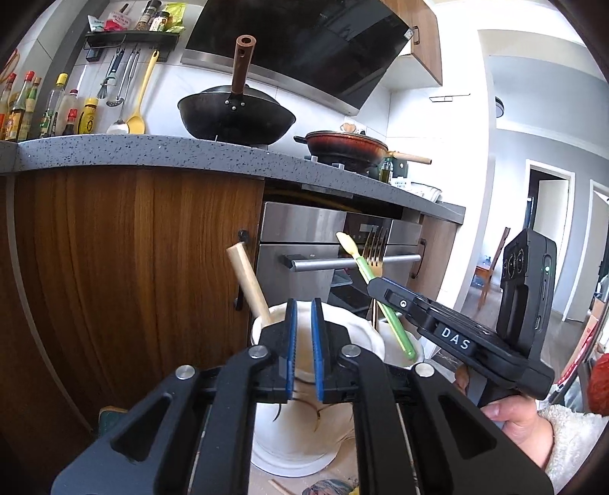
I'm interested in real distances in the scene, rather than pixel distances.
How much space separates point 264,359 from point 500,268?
3.845 metres

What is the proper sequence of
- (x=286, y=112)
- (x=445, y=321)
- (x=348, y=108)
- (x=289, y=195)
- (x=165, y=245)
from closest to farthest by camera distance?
(x=445, y=321), (x=165, y=245), (x=289, y=195), (x=286, y=112), (x=348, y=108)

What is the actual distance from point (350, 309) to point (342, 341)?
1.943ft

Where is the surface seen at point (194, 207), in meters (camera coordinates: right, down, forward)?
(-0.167, -0.066, 0.334)

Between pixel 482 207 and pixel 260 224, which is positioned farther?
pixel 482 207

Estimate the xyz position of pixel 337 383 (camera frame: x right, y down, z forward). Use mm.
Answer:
(12, 43, 66)

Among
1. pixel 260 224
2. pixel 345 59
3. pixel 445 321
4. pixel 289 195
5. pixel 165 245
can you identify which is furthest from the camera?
pixel 345 59

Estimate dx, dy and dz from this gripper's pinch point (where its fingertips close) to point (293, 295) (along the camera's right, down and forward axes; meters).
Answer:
(-0.018, 0.065, 0.373)

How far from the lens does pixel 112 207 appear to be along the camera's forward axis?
25.7cm

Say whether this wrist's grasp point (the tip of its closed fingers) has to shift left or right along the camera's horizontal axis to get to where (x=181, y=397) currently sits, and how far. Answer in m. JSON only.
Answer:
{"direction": "left", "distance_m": 0.035}

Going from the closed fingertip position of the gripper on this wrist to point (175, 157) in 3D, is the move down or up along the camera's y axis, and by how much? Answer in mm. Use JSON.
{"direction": "up", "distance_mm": 162}

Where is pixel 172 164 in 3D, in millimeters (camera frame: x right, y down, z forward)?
(-177, -118, 272)

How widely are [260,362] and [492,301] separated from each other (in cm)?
318.2

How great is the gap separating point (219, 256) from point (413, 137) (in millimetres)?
1309

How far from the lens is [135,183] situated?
26.9cm

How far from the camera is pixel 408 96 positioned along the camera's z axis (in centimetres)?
113.3

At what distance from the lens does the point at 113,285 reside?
285mm

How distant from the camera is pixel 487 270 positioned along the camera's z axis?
5.959 ft

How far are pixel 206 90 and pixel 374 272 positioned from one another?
0.610 metres

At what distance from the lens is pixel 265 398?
2.54 inches

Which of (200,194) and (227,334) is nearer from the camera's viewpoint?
(200,194)

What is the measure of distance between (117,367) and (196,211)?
35.1 cm

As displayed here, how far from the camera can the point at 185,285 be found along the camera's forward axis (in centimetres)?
36.2

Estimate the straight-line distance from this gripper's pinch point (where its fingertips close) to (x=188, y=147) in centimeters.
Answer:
27.8

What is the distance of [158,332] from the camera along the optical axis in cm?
35.1

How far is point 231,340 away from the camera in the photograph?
44.6 cm

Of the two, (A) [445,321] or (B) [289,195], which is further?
(B) [289,195]
